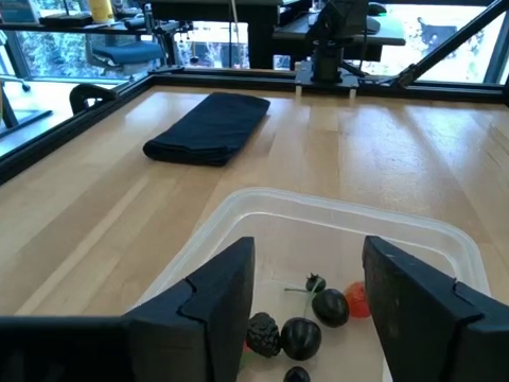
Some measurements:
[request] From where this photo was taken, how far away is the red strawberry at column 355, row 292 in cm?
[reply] Somewhere near 25cm.
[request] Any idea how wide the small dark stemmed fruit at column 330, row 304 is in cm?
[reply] Somewhere near 2cm.
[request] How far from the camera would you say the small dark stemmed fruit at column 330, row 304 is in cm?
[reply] Somewhere near 24cm.
